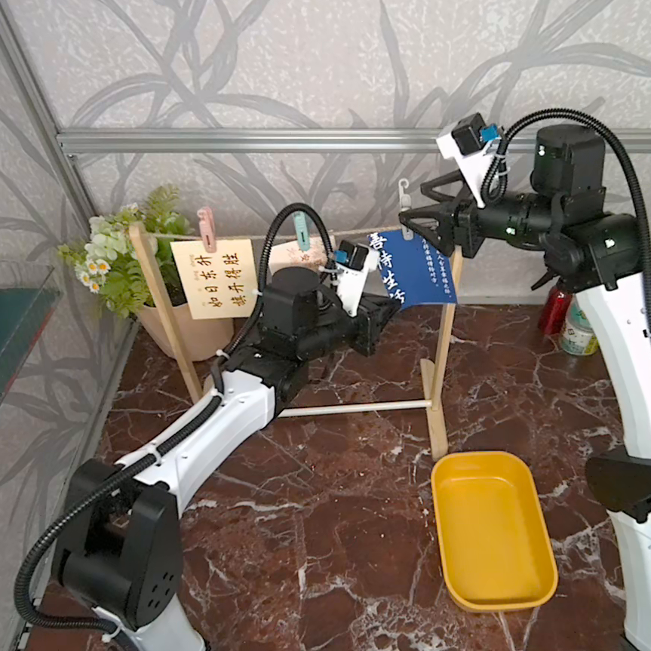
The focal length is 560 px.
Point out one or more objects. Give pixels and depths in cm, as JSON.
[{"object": "yellow plastic tray", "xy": [491, 493], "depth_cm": 94.5}]
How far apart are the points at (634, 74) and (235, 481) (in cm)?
94.5
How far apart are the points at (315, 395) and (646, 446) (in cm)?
65.5
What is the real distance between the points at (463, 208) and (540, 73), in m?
0.433
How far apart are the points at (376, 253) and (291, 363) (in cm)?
19.0
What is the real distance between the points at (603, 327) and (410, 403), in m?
0.544
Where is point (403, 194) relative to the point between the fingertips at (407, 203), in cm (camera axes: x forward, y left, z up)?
-0.3, 0.6, 0.9
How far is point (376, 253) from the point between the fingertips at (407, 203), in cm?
7.6
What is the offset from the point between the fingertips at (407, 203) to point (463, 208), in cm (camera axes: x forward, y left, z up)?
-7.2, -5.8, -2.5
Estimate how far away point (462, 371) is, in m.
1.115
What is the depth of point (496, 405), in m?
1.060
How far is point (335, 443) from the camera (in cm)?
100.7
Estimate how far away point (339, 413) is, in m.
1.070
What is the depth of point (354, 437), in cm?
101.4
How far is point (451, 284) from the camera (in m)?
0.773
